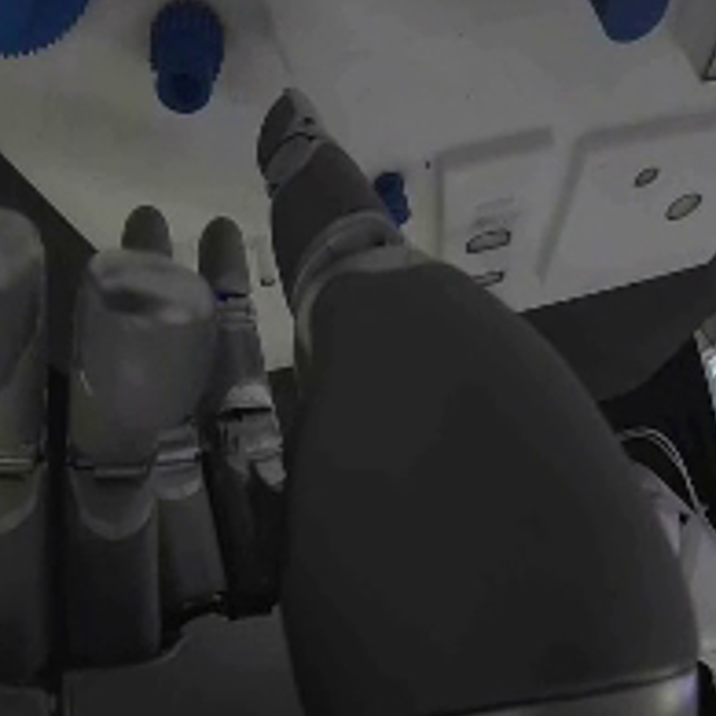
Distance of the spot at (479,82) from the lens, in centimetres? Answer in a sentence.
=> The z-distance from the camera to the spot at (479,82) is 16.7 cm.
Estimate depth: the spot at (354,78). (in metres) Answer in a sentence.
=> Looking through the camera, the spot at (354,78) is about 0.157 m away.
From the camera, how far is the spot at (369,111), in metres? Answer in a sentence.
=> The range from the camera to the spot at (369,111) is 0.171 m.
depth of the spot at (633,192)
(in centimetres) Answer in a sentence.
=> In this image, the depth of the spot at (633,192) is roughly 22.5 cm.
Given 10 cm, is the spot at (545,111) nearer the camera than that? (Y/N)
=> N
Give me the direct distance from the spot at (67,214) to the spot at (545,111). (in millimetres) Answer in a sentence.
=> Between the spot at (67,214) and the spot at (545,111), the distance is 204 mm.
